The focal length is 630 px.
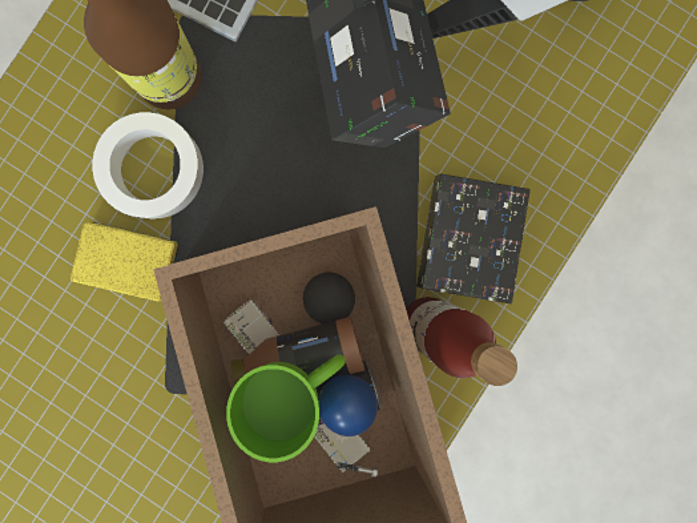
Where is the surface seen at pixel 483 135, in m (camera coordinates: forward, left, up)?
(0.728, -0.152, 0.144)

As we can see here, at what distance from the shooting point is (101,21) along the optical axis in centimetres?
45.8

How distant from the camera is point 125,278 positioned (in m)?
0.662

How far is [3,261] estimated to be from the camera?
67.9 cm

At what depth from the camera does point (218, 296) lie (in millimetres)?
701

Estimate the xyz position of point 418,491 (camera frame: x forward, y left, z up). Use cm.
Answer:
(66.7, -6.8, -23.0)

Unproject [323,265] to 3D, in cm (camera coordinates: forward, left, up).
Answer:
(71.2, 2.9, -0.4)

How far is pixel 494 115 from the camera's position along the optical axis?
72.8 centimetres

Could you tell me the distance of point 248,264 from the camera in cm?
70.3

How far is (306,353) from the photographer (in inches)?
24.17

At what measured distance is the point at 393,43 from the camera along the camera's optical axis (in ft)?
1.561

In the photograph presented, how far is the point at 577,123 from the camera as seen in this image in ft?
2.422
